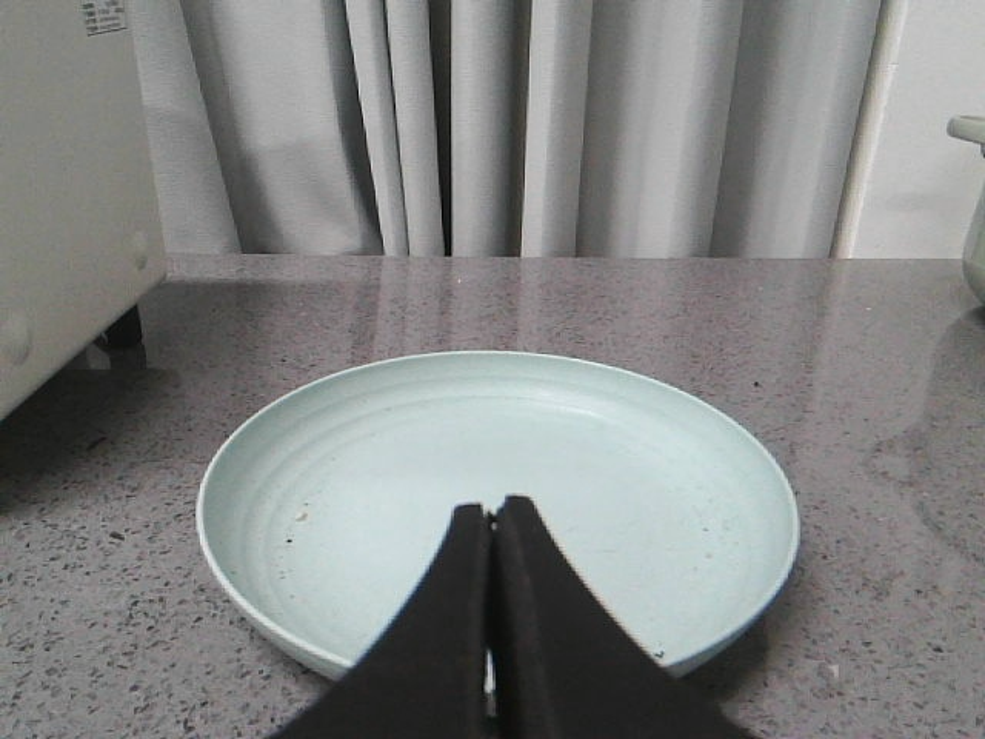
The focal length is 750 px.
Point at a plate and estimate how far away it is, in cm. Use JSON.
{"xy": [330, 496], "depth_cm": 29.0}
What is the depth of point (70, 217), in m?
0.326
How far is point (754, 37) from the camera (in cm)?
57.7
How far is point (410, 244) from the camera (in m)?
0.615
